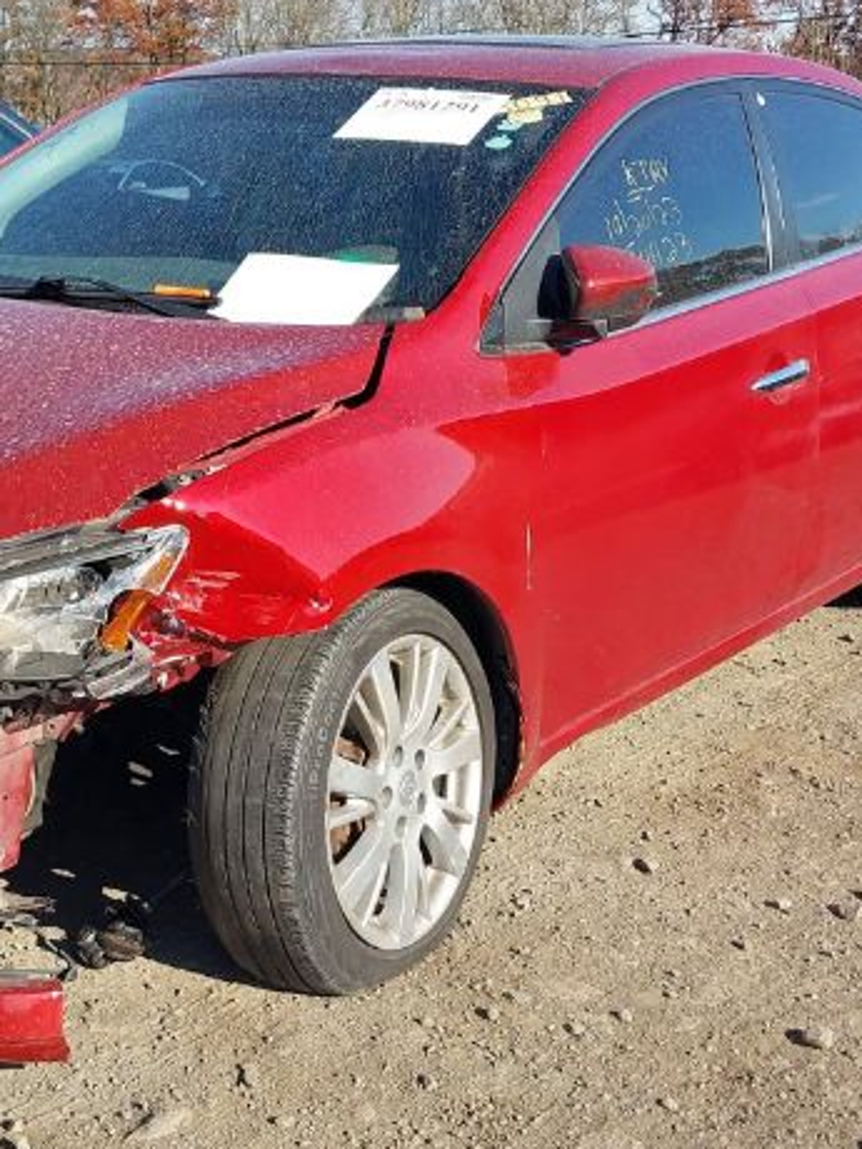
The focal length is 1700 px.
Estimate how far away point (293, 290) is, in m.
3.469
